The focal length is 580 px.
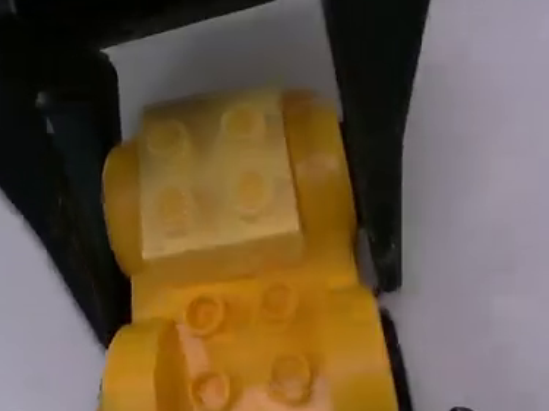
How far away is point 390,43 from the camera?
0.103 meters

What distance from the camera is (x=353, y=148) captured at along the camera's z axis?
0.115 meters

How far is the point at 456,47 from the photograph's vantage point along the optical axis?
0.169 meters

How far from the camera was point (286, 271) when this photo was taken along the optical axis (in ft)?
0.404

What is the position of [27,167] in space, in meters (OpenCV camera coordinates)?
(-0.050, -0.008, 0.112)

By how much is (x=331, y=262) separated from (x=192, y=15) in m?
0.074

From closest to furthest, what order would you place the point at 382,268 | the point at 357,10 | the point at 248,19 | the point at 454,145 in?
the point at 357,10, the point at 382,268, the point at 454,145, the point at 248,19

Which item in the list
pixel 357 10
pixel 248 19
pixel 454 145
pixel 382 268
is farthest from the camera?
pixel 248 19

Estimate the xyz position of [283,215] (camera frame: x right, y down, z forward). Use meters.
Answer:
(0.002, 0.002, 0.115)

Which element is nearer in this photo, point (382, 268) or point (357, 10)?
point (357, 10)

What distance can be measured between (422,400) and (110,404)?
69 mm

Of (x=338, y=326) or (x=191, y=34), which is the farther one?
(x=191, y=34)

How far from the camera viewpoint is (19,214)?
0.118m

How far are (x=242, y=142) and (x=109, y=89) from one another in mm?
48

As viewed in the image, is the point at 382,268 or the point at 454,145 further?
the point at 454,145

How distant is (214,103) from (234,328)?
4.9 centimetres

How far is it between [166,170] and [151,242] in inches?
0.63

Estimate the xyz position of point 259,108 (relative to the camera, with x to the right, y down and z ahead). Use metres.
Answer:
(-0.003, -0.020, 0.124)

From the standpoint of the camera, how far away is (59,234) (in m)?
0.119

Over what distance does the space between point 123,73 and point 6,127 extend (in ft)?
0.273

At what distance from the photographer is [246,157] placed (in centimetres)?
12.0

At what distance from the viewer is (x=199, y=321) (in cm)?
12.2

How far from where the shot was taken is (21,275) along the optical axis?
0.527 feet
